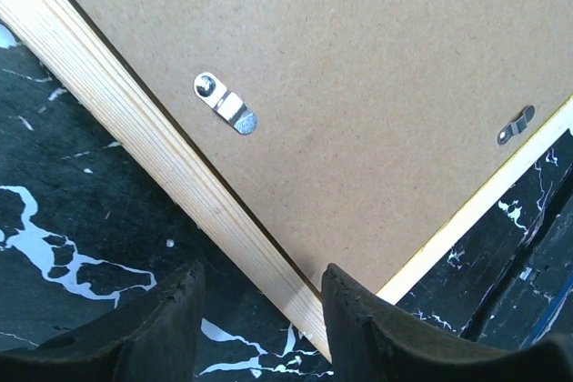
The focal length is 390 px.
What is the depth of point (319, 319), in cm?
17.0
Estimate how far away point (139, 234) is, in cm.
14.3
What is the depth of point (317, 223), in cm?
15.9
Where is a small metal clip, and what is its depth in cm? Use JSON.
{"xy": [225, 102], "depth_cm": 12.6}
